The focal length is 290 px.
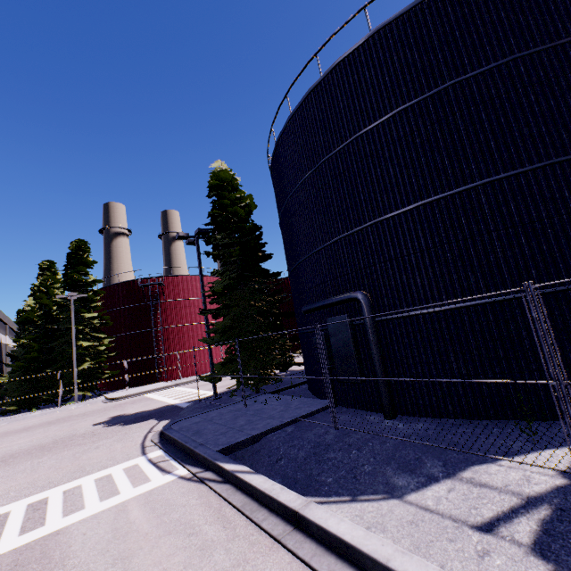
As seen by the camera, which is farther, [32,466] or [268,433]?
[32,466]

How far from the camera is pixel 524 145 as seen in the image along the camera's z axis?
735cm

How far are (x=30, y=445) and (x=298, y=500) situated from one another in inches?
600

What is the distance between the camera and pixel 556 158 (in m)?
7.09

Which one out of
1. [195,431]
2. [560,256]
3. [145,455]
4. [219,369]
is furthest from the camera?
[219,369]

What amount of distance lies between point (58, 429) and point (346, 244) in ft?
61.2

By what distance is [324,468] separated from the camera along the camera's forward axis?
6.87m

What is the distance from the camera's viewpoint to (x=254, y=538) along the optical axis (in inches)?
180

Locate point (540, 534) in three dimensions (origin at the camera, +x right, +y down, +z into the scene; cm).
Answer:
(348, 341, 390)

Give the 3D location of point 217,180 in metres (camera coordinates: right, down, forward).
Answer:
(-4.30, -6.60, 17.98)

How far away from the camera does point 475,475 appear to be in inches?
203

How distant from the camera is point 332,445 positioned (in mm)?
7609

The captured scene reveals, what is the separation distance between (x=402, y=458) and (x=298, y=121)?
12320 millimetres

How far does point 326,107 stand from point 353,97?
1.22 meters

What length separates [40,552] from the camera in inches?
203

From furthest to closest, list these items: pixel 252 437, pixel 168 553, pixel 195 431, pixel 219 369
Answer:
pixel 219 369 → pixel 195 431 → pixel 252 437 → pixel 168 553

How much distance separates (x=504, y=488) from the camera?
4707 millimetres

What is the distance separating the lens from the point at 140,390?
86.5ft

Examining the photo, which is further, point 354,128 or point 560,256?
point 354,128

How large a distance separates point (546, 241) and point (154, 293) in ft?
114

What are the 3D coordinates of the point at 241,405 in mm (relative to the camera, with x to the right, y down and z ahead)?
(-2019, 5487, 13055)

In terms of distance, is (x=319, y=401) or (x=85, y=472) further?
(x=319, y=401)

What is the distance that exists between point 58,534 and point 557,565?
8215 millimetres
